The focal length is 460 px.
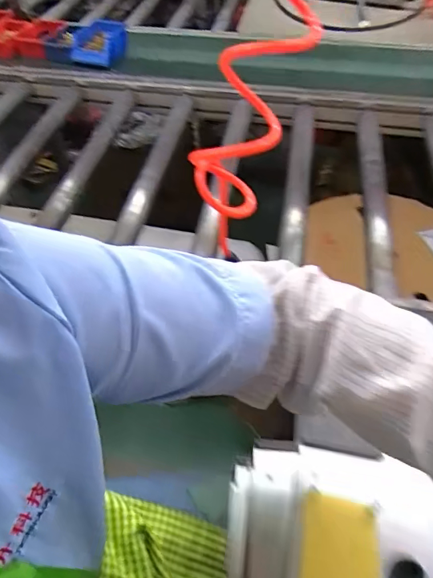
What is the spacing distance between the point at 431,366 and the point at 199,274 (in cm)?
14.0

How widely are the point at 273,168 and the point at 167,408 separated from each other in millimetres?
1121

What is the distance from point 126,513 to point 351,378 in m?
0.421

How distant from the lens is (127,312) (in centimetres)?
24.5

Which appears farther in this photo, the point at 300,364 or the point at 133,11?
the point at 133,11

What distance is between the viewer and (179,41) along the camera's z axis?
1.317 meters

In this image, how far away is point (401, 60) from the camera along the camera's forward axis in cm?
127.0

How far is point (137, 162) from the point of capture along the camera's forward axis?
63.42 inches

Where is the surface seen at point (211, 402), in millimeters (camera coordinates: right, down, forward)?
(-15, 325, 1325)

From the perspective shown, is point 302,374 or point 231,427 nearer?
point 302,374

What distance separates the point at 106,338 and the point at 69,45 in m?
1.184

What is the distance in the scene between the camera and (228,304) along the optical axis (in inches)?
10.91

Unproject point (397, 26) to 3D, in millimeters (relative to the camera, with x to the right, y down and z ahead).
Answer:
(561, -812, 1397)

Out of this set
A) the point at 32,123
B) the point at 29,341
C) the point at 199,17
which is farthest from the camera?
the point at 199,17

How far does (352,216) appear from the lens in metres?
1.103

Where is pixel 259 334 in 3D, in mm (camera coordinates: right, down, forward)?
(26, 27, 279)

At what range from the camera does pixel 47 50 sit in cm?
117.5

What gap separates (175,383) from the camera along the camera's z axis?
0.270m

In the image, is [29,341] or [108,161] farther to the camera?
[108,161]

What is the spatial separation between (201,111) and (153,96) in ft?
0.419

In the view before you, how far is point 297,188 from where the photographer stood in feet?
3.717

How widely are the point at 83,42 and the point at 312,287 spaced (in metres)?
1.163

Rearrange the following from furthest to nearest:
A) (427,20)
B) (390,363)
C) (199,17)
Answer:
1. (199,17)
2. (427,20)
3. (390,363)
